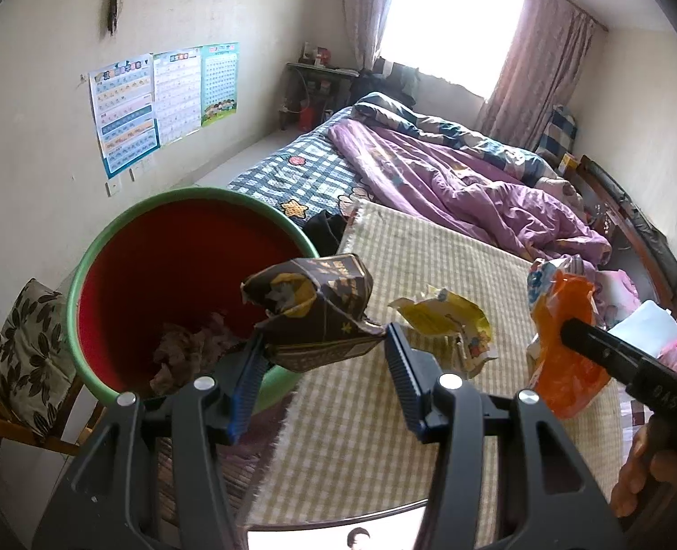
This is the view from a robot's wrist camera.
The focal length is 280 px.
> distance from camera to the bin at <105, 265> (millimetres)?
207 mm
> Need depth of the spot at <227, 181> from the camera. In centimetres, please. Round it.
177 cm
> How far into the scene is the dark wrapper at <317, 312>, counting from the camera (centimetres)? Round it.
9 cm
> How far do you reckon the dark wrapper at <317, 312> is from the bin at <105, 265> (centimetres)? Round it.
25 cm
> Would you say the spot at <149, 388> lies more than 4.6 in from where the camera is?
yes
